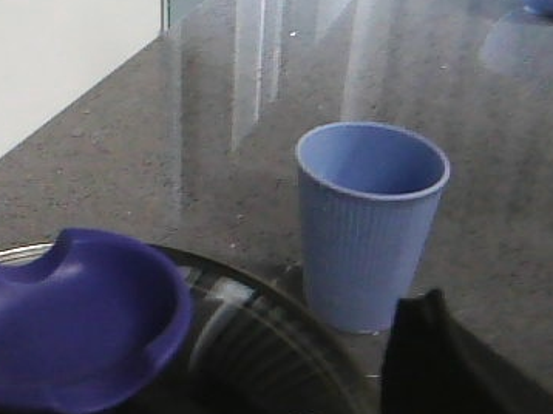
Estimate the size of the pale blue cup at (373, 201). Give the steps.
Actual size: about 12.0 cm
Edge pixels: (373, 122), (373, 331)
Size in pixels = 331 - 122 = 209 px
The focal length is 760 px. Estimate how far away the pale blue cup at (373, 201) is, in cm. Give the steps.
Depth = focal length * actual size / size in pixels = 760 * 12.0 / 209 = 43.6 cm
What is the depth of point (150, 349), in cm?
16.9
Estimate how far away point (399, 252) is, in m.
0.41
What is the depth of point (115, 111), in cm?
67.3
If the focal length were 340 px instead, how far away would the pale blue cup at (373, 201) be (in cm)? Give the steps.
Depth = focal length * actual size / size in pixels = 340 * 12.0 / 209 = 19.5 cm
